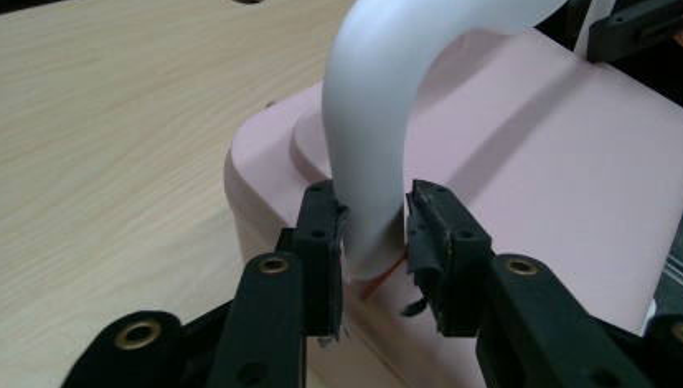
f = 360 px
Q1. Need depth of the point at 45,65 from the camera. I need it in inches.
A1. About 13.4 inches

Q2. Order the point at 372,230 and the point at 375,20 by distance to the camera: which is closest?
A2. The point at 375,20

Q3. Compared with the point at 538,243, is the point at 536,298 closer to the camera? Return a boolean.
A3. True

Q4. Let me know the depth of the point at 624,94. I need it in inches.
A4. About 7.6 inches

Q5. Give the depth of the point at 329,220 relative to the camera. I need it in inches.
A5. About 3.3 inches

